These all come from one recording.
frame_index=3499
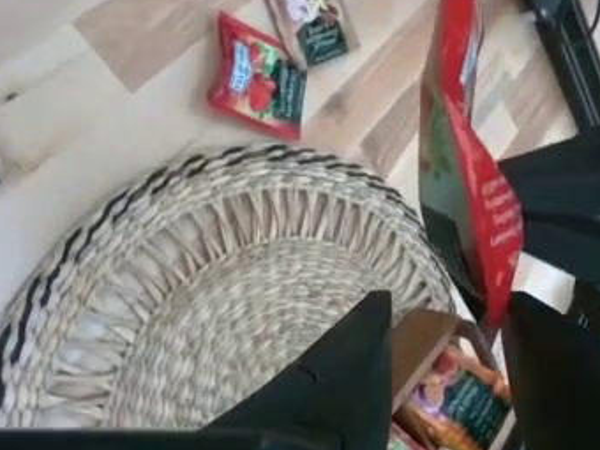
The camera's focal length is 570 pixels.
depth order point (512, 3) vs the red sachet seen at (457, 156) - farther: point (512, 3)
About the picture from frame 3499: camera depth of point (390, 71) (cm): 46.0
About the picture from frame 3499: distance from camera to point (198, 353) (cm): 36.6
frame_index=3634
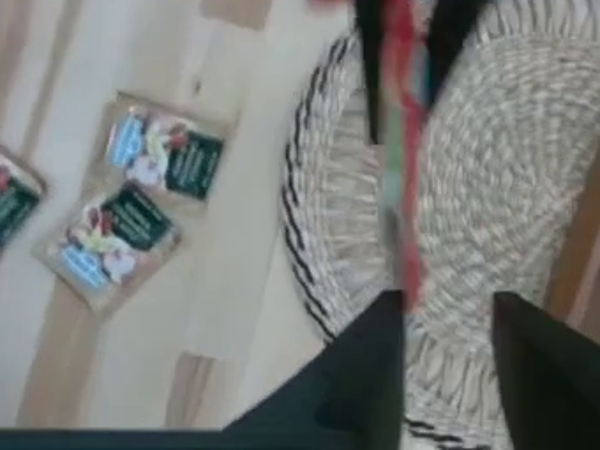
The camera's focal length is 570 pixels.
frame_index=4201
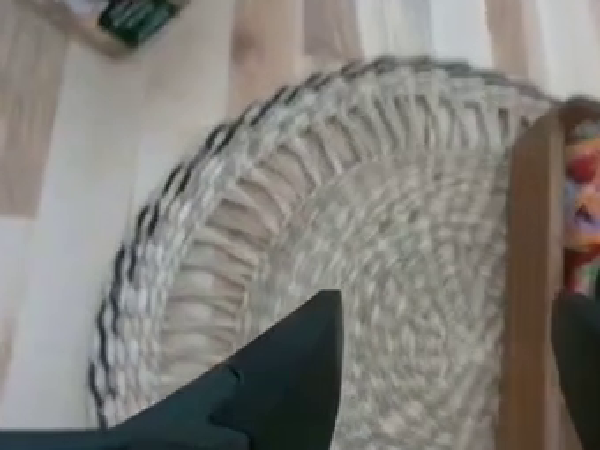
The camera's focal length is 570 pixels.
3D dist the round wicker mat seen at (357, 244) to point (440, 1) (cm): 19.3
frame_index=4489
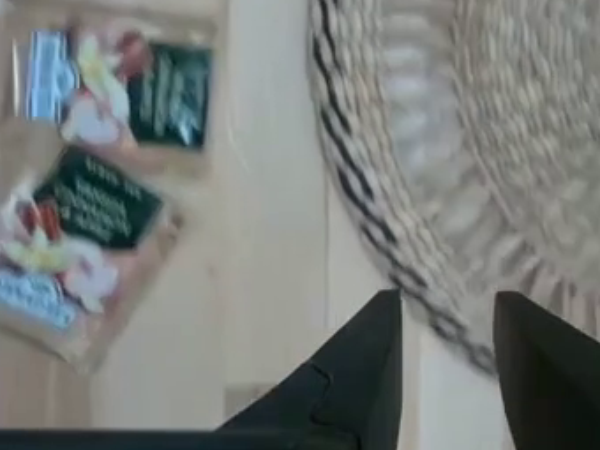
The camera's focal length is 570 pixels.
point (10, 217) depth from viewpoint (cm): 23.8
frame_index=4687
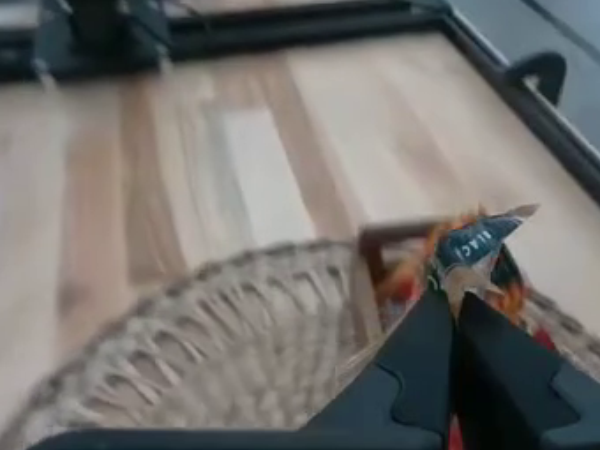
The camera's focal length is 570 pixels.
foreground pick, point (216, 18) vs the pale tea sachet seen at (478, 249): pale tea sachet seen at (478, 249)
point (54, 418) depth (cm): 33.2
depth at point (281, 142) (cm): 50.9
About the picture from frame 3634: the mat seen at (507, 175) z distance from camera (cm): 38.8
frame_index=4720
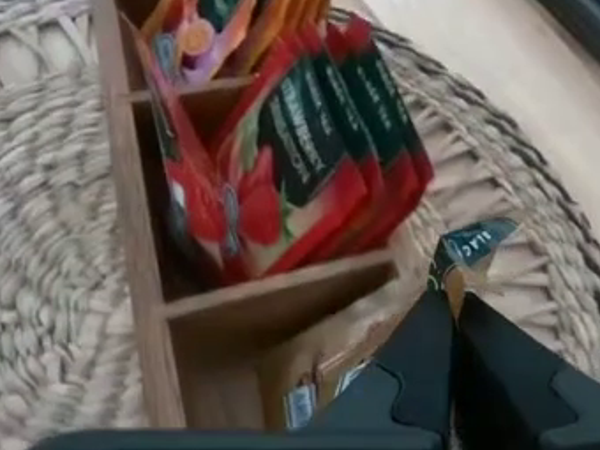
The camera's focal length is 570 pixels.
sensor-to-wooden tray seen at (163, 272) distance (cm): 16.8
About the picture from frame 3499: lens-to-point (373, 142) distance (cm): 45.1
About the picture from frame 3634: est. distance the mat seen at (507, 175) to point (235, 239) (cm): 19.4
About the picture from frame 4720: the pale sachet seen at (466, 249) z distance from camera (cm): 11.0
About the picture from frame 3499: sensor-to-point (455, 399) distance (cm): 42.3
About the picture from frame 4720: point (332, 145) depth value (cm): 15.8
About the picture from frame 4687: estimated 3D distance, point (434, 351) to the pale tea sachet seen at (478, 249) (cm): 4.2
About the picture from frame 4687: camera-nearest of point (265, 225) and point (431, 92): point (265, 225)
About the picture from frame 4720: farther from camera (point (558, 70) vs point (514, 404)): point (558, 70)
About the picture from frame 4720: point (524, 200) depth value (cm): 23.3
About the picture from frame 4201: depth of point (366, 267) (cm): 31.6
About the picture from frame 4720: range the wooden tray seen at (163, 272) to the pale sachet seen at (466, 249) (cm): 9.2
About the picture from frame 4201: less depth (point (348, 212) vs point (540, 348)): point (540, 348)
